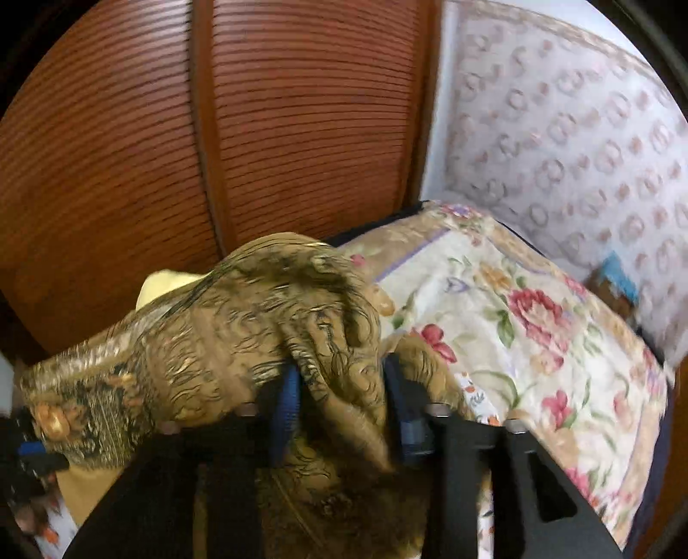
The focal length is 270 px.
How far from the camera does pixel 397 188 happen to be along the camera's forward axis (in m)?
0.970

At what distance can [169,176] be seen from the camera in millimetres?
467

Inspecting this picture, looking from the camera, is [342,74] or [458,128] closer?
[342,74]

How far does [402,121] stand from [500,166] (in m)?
0.946

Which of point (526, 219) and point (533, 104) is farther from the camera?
point (526, 219)

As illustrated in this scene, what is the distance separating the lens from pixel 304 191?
72.6 centimetres

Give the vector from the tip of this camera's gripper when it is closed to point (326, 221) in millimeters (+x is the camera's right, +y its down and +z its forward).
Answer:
(-61, -272, 721)

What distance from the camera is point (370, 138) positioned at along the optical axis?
746mm

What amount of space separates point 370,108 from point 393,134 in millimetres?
151

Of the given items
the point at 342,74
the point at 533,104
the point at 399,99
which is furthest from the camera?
the point at 533,104

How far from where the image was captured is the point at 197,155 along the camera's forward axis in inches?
18.89

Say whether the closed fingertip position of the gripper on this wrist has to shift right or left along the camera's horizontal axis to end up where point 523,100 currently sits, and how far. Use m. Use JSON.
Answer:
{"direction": "right", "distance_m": 1.006}

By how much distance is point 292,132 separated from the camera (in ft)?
1.906

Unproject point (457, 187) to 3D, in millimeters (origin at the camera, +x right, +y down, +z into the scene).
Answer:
(776, -730, 1627)

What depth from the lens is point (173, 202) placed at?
0.512 meters

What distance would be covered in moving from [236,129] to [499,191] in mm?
1533

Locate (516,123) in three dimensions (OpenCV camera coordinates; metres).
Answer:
(0.990, -0.986, 1.072)

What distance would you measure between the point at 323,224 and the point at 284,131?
346 millimetres

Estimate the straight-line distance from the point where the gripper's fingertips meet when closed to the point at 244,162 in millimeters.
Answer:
603

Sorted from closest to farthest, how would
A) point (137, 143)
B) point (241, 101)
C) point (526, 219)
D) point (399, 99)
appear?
1. point (137, 143)
2. point (241, 101)
3. point (399, 99)
4. point (526, 219)

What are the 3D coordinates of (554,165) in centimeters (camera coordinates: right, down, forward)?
(115.9, -71.3, 101.3)

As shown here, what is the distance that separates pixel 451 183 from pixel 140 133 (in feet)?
5.904

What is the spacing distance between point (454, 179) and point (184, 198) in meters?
1.676

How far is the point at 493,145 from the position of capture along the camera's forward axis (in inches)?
50.03

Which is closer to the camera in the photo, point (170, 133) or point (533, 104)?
point (170, 133)

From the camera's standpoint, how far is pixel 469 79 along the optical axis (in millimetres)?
1125
